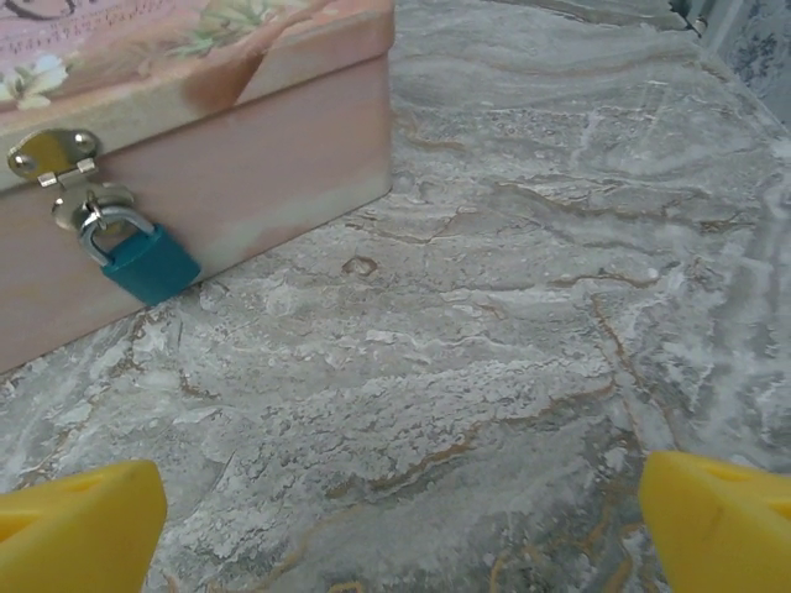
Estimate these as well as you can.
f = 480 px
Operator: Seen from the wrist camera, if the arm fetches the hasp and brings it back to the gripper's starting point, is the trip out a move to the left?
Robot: yes
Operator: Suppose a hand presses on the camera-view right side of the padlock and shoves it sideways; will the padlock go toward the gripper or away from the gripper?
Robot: away from the gripper
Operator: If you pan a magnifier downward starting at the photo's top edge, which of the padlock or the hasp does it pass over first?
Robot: the hasp
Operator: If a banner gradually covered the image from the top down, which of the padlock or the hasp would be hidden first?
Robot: the hasp
